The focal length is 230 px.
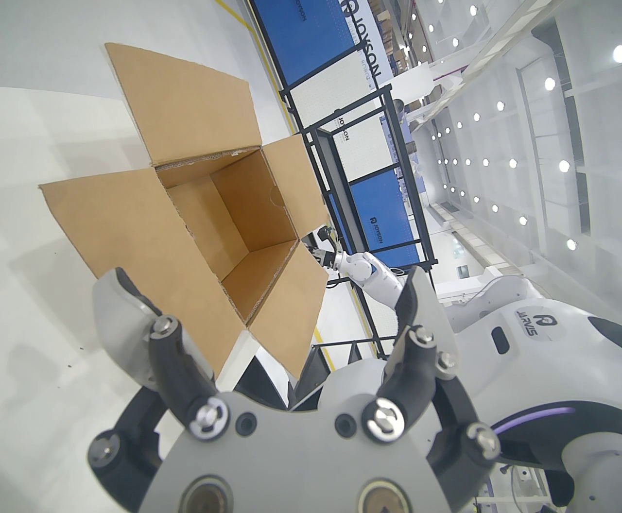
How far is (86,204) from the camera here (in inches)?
6.54

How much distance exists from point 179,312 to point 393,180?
3184 mm

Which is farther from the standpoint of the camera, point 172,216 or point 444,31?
point 444,31

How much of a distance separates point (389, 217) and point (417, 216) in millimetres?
2112

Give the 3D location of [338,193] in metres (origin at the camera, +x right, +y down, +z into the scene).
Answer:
(0.213, -0.343, 1.189)

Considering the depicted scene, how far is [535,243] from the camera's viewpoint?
399.1 centimetres

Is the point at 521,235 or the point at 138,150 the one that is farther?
the point at 521,235

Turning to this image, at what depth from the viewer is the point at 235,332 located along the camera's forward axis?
0.296 meters

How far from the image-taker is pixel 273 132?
2.579m

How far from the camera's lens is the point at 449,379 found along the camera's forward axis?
79 millimetres

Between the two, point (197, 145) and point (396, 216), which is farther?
point (396, 216)

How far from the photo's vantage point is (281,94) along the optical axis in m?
2.953

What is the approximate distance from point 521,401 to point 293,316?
0.382 meters

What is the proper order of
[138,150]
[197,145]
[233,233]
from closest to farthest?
[197,145] < [138,150] < [233,233]

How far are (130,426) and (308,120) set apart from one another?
3476mm

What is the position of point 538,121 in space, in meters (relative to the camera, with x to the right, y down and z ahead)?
(3.760, -2.167, 3.269)

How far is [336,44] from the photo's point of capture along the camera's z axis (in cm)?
258.2

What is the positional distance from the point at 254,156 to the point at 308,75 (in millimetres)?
3079

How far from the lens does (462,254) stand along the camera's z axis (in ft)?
16.392

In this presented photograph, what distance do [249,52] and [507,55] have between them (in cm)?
418.0

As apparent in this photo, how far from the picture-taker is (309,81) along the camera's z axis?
9.210 feet

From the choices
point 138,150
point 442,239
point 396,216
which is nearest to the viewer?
point 138,150

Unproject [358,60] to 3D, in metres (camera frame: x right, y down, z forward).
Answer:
(0.706, -2.309, 2.576)
